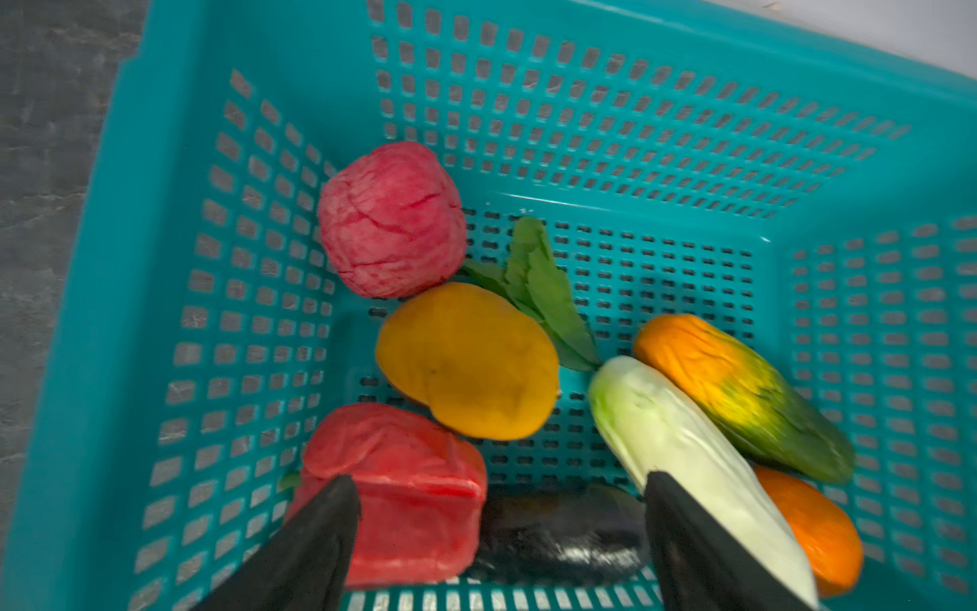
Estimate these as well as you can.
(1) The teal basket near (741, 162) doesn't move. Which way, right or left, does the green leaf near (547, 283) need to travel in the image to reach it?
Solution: Right.
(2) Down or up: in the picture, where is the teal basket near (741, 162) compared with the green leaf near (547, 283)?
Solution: Up.
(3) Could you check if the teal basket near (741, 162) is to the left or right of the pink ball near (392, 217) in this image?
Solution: Right.
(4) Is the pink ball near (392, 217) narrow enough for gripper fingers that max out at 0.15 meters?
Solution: Yep.
